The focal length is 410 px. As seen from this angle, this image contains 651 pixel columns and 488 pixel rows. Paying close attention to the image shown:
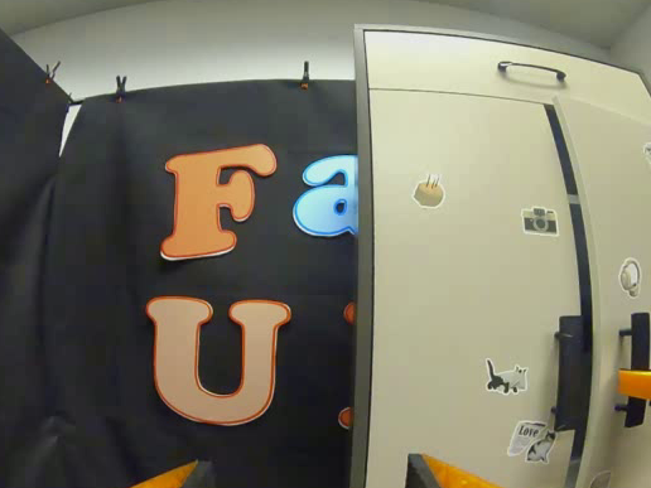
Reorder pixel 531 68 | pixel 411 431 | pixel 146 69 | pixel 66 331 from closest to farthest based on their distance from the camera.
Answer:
pixel 411 431, pixel 531 68, pixel 66 331, pixel 146 69

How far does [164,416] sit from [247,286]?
40.3 centimetres

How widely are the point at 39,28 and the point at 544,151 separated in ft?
9.734

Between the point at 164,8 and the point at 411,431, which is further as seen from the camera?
the point at 164,8

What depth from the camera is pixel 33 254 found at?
0.726 m

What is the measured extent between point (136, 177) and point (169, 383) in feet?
1.906

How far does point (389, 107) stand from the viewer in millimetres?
515

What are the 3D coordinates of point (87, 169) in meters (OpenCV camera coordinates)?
(-0.604, -0.232, 0.894)

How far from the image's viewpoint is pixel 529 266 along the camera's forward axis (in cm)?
43.5

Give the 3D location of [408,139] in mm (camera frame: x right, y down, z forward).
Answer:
(106, -154, 495)

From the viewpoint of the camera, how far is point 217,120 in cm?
100.3

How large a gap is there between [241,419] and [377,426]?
522mm

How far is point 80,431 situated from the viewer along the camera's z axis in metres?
0.703

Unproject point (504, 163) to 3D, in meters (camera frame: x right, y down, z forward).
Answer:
(0.231, -0.123, 0.480)

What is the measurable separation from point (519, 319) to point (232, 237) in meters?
0.660

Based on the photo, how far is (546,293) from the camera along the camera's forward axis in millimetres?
424

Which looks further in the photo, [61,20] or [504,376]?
[61,20]

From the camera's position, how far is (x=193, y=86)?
1040 mm

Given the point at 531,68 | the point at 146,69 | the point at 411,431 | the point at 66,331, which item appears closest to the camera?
the point at 411,431

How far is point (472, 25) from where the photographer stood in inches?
73.98

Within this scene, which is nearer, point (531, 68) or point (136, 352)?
point (531, 68)

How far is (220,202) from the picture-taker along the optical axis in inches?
36.50

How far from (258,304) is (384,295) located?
478 mm
